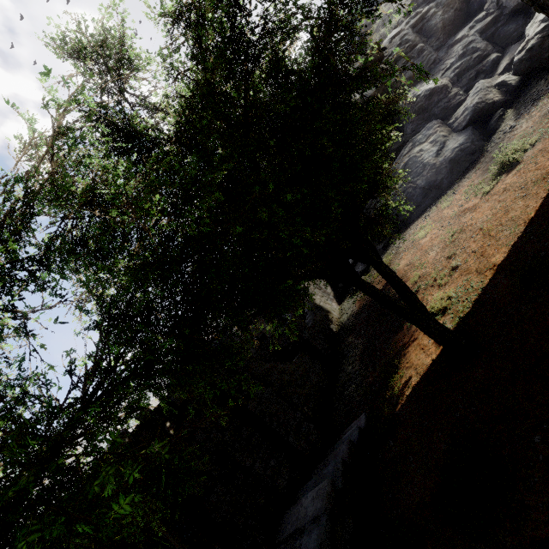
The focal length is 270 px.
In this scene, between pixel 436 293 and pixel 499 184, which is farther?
pixel 499 184

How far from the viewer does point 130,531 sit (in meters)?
1.51

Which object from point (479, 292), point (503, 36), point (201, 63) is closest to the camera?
point (201, 63)

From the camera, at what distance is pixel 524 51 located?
43.8 feet

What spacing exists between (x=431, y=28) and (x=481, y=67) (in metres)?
5.14

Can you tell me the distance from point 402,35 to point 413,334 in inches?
876

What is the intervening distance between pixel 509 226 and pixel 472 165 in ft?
27.7

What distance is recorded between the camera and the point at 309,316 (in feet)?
58.8

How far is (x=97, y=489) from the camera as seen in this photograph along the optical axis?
1.62 meters

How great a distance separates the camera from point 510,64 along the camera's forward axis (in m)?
15.9

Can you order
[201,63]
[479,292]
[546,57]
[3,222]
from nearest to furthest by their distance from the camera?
[3,222], [201,63], [479,292], [546,57]

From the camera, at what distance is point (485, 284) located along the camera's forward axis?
8.30m

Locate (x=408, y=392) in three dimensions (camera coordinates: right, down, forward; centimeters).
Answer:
(404, 355, 826)

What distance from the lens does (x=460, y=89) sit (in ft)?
57.3

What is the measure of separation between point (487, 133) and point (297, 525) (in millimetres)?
20014

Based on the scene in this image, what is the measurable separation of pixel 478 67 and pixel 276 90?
20215mm

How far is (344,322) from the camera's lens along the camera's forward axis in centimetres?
1738

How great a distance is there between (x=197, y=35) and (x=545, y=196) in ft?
34.3

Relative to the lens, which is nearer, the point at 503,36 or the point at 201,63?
the point at 201,63

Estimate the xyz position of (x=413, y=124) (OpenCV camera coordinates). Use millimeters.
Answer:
(9920, -10719, 19656)

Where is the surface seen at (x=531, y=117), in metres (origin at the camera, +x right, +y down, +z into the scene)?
(11.68, -7.12, 12.48)

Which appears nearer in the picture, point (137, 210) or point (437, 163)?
point (137, 210)

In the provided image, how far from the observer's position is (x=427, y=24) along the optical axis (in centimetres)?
1936
